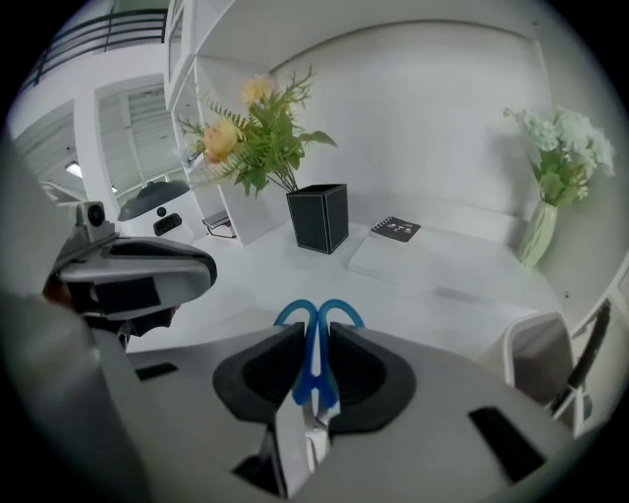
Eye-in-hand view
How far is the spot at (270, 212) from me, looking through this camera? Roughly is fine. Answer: Roughly 44 centimeters.
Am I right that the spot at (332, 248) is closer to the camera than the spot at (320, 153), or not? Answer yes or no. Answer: Yes.
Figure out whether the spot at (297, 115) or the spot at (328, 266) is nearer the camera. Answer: The spot at (328, 266).
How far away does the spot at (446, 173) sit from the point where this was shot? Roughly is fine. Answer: Roughly 24 centimeters.
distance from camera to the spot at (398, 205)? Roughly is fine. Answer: Roughly 34 centimeters.
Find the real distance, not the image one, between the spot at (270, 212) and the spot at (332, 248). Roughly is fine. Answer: Roughly 25 centimeters.
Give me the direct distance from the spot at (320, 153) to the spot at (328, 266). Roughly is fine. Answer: Roughly 33 centimeters.
